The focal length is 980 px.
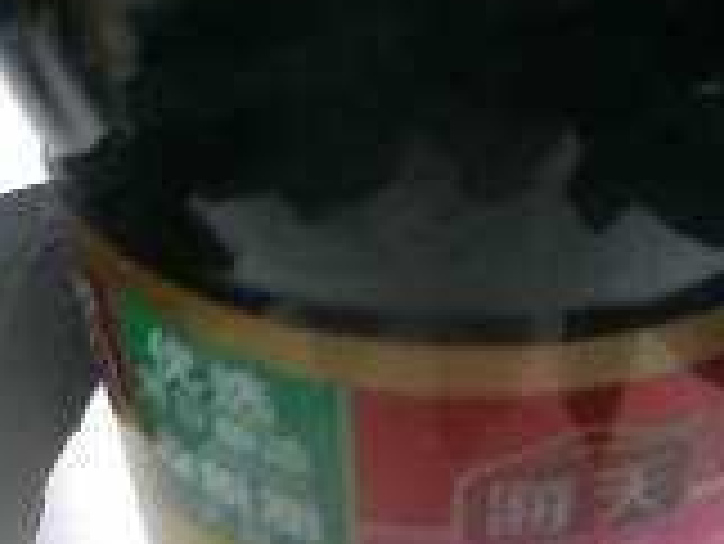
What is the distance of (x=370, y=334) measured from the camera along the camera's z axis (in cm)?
5.6

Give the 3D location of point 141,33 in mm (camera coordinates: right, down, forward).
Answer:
(-11, -12, 49)

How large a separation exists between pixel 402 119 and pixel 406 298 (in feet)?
0.037

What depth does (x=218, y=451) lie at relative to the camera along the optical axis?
0.065m

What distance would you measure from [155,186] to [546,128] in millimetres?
22

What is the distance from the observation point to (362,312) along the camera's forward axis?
5.5 cm

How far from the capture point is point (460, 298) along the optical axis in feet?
0.178

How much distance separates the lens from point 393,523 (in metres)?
0.064

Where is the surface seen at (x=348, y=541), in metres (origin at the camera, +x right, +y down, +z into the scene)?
(-0.001, 0.017, 0.065)

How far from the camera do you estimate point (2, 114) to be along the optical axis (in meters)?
0.340

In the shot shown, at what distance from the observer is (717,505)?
69 millimetres

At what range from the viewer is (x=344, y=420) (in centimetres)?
6.0

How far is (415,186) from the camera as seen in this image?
0.050 meters

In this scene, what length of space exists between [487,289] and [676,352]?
0.52 inches

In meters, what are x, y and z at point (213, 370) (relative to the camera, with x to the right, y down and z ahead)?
(-0.009, 0.006, 0.061)

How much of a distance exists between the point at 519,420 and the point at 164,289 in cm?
2.3

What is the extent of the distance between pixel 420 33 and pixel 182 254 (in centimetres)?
2.1
